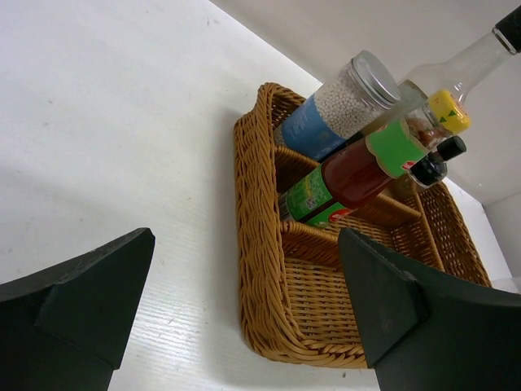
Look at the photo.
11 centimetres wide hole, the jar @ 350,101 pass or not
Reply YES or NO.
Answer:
YES.
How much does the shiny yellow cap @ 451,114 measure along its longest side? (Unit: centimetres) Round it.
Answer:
3 centimetres.
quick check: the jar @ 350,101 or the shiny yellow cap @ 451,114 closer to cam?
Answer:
The shiny yellow cap.
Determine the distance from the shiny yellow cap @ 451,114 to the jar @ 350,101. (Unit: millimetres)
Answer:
93 millimetres.
